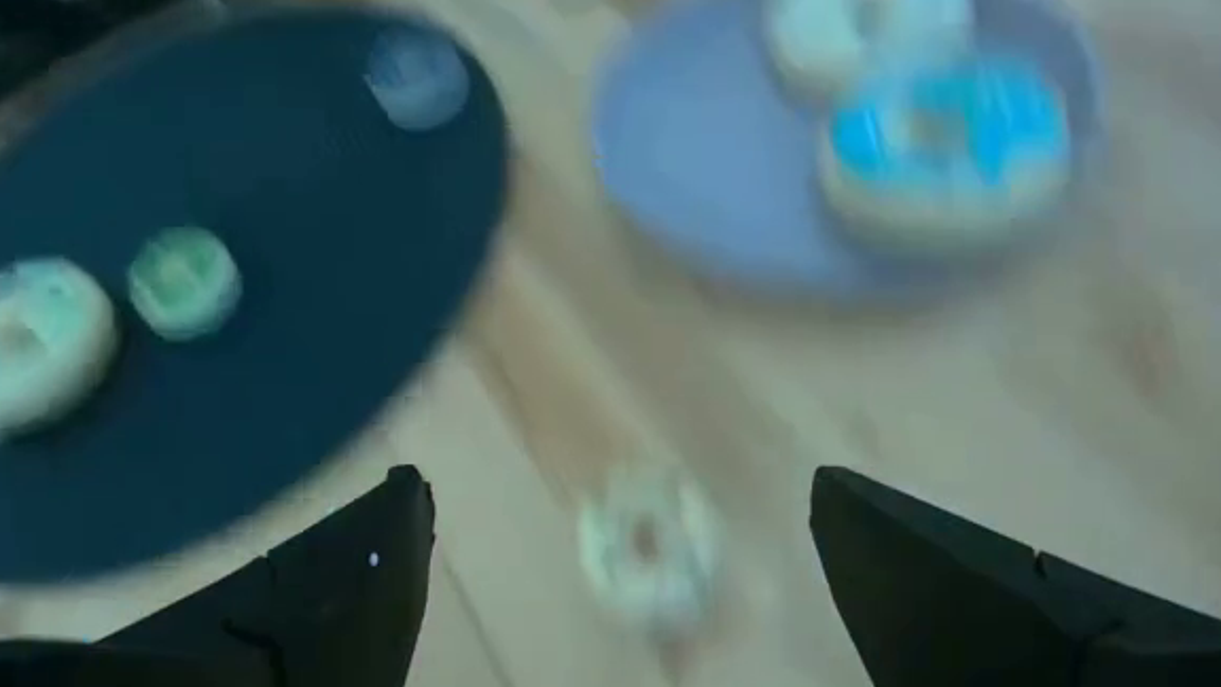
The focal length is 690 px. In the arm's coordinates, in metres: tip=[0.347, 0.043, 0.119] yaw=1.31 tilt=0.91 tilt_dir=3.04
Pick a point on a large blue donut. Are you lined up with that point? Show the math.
Large blue donut: at (988, 94)
Going straight down, the gripper lands at: (677, 638)
Gap right in the picture ≈ 0.131 m
Gap up in the picture ≈ 0.177 m
Picture right, in the arm's axes = (cos(yaw), sin(yaw)) = (cos(1.31), sin(1.31)) = (0.258, 0.966)
Picture up, in the arm's axes = (-sin(yaw), cos(yaw)) = (-0.966, 0.258)
Move = gap right × picture right + gap up × picture up = 0.131 × (0.258, 0.966) + 0.177 × (-0.966, 0.258) = (-0.137, 0.172) m
Target = tip + move = (0.347, 0.043) + (-0.137, 0.172) = (0.210, 0.215) m
Distance to move = √((-0.137)² + 0.172²) = 0.220 m
Lined up (within 0.02 m)? 0.220 ≥ 0.02, so no
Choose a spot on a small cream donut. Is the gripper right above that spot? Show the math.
Small cream donut: at (22, 342)
Going straight down, the gripper lands at: (677, 638)
Gap right in the picture ≈ -0.286 m
Gap up in the picture ≈ 0.136 m
Picture right, in the arm's axes = (cos(yaw), sin(yaw)) = (cos(1.31), sin(1.31)) = (0.258, 0.966)
Picture up, in the arm's axes = (-sin(yaw), cos(yaw)) = (-0.966, 0.258)
Move = gap right × picture right + gap up × picture up = -0.286 × (0.258, 0.966) + 0.136 × (-0.966, 0.258) = (-0.205, -0.241) m
Target = tip + move = (0.347, 0.043) + (-0.205, -0.241) = (0.142, -0.198) m
Distance to move = √((-0.205)² + (-0.241)²) = 0.316 m
Lined up (within 0.02 m)? 0.316 ≥ 0.02, so no
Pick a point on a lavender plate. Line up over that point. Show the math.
Lavender plate: at (706, 134)
Going straight down, the gripper lands at: (677, 638)
Gap right in the picture ≈ 0.032 m
Gap up in the picture ≈ 0.217 m
Picture right, in the arm's axes = (cos(yaw), sin(yaw)) = (cos(1.31), sin(1.31)) = (0.258, 0.966)
Picture up, in the arm's axes = (-sin(yaw), cos(yaw)) = (-0.966, 0.258)
Move = gap right × picture right + gap up × picture up = 0.032 × (0.258, 0.966) + 0.217 × (-0.966, 0.258) = (-0.201, 0.087) m
Target = tip + move = (0.347, 0.043) + (-0.201, 0.087) = (0.146, 0.130) m
Distance to move = √((-0.201)² + 0.087²) = 0.219 m
Lined up before moving (within 0.02 m)? 0.219 ≥ 0.02, so no
